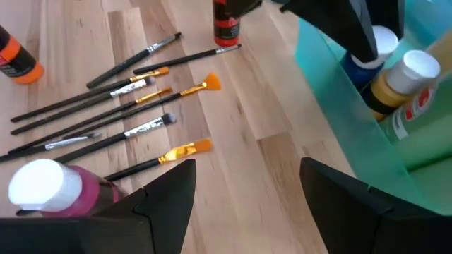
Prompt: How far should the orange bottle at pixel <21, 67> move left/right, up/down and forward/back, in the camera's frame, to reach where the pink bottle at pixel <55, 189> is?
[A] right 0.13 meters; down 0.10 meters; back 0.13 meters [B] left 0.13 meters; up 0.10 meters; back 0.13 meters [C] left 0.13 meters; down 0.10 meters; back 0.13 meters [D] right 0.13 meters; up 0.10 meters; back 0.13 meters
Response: A

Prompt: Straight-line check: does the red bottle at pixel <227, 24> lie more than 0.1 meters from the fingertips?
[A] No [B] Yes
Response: B

